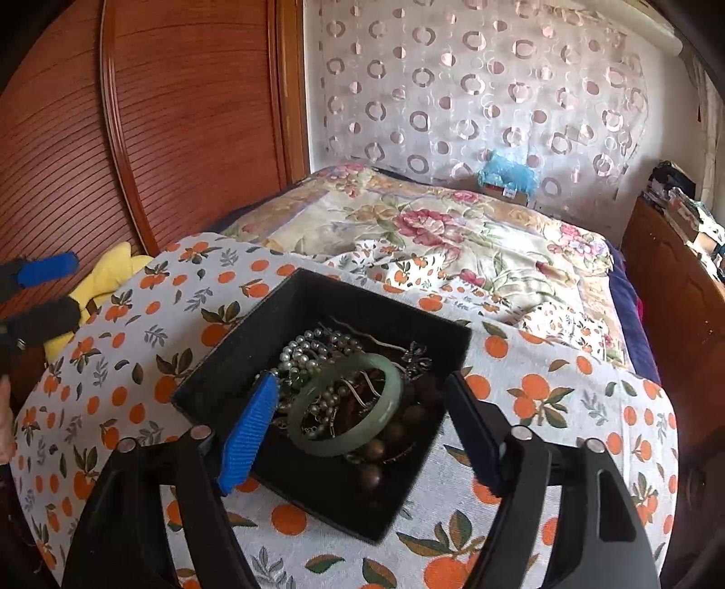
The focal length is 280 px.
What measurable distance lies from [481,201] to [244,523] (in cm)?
124.7

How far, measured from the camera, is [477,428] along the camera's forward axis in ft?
0.251

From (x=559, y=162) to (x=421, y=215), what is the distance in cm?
120.8

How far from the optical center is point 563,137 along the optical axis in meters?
1.143

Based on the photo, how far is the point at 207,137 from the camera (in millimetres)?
716

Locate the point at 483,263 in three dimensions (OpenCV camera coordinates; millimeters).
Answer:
(363, -127, 770)

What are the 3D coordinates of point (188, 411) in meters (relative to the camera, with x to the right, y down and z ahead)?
(-0.095, 0.058, 0.125)

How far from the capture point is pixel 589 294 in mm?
678

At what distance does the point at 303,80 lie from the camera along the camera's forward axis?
5.084ft

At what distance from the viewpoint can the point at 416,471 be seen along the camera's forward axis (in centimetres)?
10.0

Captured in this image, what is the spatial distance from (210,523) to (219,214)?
1.074 m

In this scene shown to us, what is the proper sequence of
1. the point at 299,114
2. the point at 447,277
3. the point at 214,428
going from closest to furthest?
1. the point at 214,428
2. the point at 447,277
3. the point at 299,114

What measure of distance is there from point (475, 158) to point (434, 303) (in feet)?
5.791

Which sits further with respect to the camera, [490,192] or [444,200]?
[490,192]

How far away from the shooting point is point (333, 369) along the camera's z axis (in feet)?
0.600

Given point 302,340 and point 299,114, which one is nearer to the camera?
point 302,340

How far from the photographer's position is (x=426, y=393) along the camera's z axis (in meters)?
0.159

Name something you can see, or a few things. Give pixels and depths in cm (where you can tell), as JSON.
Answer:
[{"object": "black open box", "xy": [236, 363], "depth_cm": 16.2}, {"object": "pale green jade bangle", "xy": [347, 403]}]
